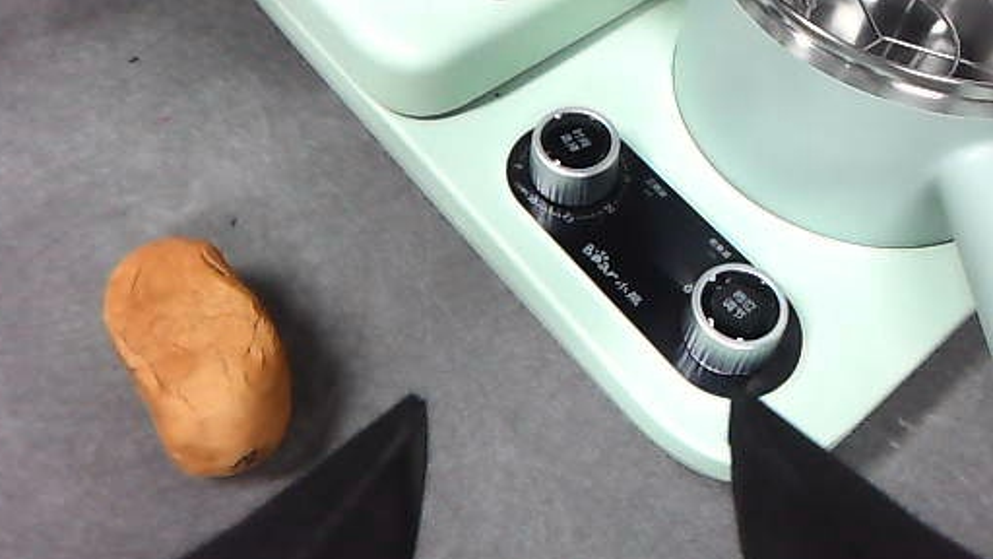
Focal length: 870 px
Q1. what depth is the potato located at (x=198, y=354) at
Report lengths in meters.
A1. 0.301 meters

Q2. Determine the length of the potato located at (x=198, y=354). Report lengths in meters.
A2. 0.090 meters

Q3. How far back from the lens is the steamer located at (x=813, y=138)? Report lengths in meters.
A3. 0.295 meters

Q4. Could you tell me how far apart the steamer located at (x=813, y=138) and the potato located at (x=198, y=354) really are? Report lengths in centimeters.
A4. 22.2 centimeters

